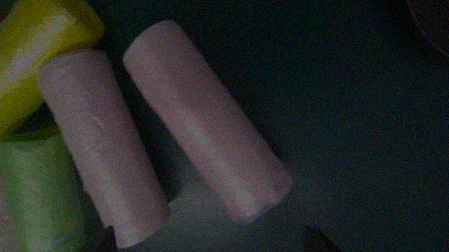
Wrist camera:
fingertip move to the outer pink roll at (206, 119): Right 0.00 metres, up 0.01 metres and forward 0.07 metres
